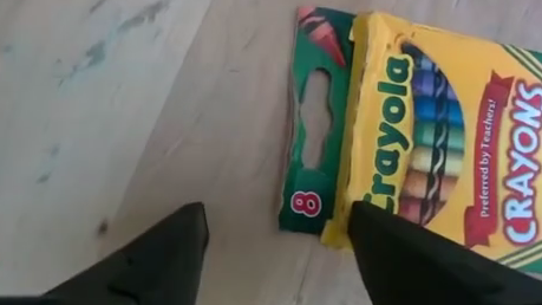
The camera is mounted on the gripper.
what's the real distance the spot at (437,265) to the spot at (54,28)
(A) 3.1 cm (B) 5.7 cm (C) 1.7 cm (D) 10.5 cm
(D)
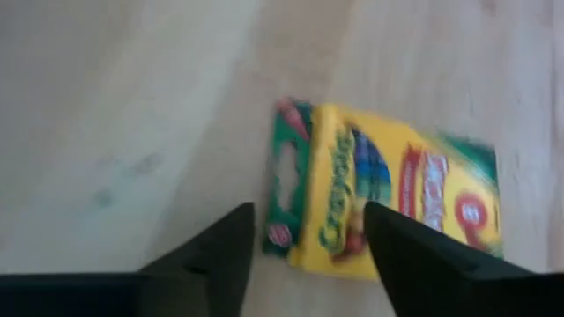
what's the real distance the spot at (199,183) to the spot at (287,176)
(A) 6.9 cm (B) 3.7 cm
(B)
